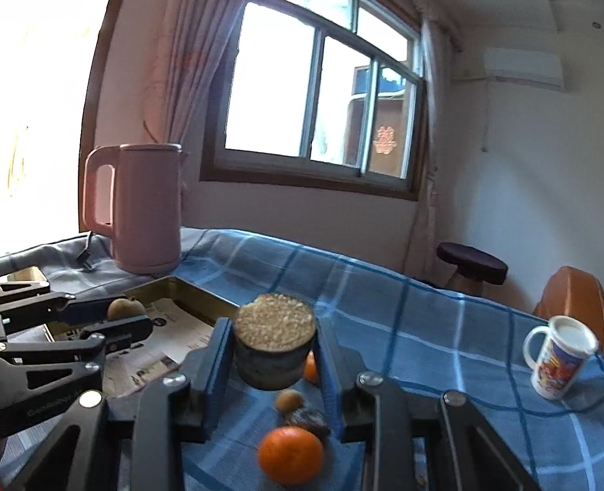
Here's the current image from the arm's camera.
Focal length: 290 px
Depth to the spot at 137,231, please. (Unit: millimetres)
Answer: 431
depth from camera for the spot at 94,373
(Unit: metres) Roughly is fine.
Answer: 0.10
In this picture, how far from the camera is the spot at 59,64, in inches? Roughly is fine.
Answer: 25
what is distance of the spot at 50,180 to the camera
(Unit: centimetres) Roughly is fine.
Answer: 80
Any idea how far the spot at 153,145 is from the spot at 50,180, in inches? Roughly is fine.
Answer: 34
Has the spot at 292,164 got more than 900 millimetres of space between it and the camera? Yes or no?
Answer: Yes
